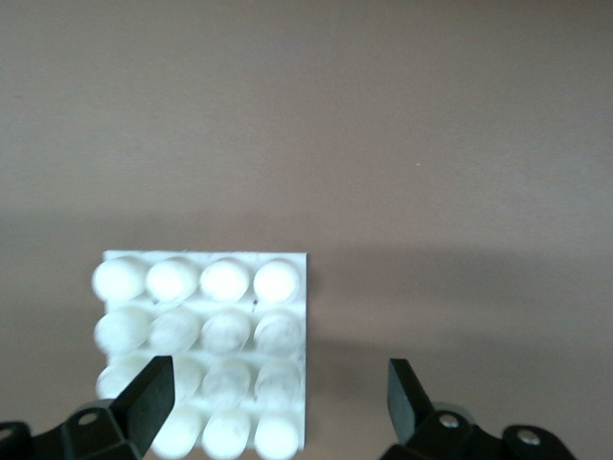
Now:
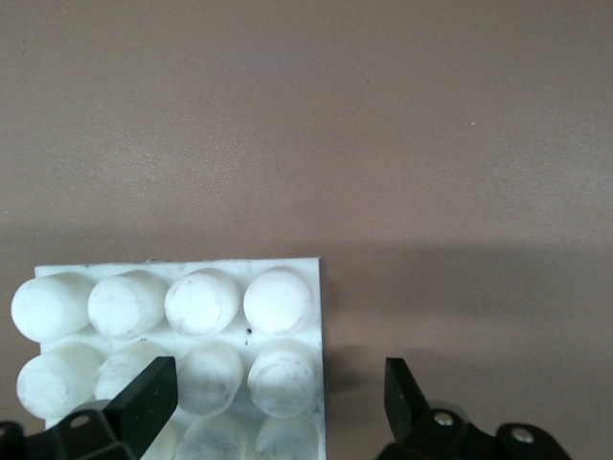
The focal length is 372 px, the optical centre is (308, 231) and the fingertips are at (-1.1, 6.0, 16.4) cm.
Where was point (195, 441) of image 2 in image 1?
[216, 374]
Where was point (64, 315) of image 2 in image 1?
[129, 286]
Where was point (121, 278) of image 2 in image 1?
[170, 262]
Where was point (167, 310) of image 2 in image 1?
[201, 285]
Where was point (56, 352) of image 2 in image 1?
[123, 310]
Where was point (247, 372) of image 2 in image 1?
[253, 329]
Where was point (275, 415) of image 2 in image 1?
[272, 358]
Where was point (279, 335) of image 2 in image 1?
[277, 305]
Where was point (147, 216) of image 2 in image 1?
[185, 218]
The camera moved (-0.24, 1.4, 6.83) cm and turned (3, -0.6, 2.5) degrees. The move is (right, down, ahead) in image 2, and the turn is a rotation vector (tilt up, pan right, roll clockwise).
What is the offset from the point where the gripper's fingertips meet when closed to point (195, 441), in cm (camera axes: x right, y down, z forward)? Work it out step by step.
Same point in image 1: (216, 374)
Lens distortion: small
Corrected for the turn = (216, 374) rotated by (-3, 0.6, -2.5) degrees = (225, 400)
Disparity in y = 400 − 441 = -41 px
Pixels from centre = 400 − 231 = 169 px
Depth = (focal length × move down − pixels from centre × move ahead) ÷ disparity = (372 × 1.4 − 169 × 6.83) ÷ (-41) = (520.8 − 1154.27) ÷ (-41) = -633.47 ÷ (-41) = 15.5 cm
Right of the camera = (x − centre x) × depth ÷ focal length = (195 − 308) × 15.5 ÷ 372 = -4.7 cm
Down from the camera = (y − centre y) × depth ÷ focal length = (441 − 231) × 15.5 ÷ 372 = 8.8 cm
Offset = (right, down, depth) − fingertips = (-4.7, 8.8, 15.5) − (-1.1, 6.0, 16.4) = (-3.6, 2.8, -0.9) cm
Between the fingers? no
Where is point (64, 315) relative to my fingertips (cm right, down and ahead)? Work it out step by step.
Same point in image 1: (129, 286)
Lens distortion: small
Corrected for the turn = (129, 286) rotated by (-3, 0.6, -2.5) degrees = (135, 313)
Disparity in x = 135 − 64 = 71 px
Pixels from centre = 135 − 308 = -173 px
Depth = (focal length × move right − pixels from centre × move ahead) ÷ disparity = (372 × (-0.24) − (-173) × 6.83) ÷ 71 = (-89.28 − (-1181.59)) ÷ 71 = 1092.31 ÷ 71 = 15.4 cm
Right of the camera = (x − centre x) × depth ÷ focal length = (64 − 308) × 15.4 ÷ 372 = -10.1 cm
Down from the camera = (y − centre y) × depth ÷ focal length = (315 − 231) × 15.4 ÷ 372 = 3.5 cm
Offset = (right, down, depth) − fingertips = (-10.1, 3.5, 15.4) − (-1.1, 6.0, 16.4) = (-9.0, -2.5, -1.0) cm
Between the fingers? no
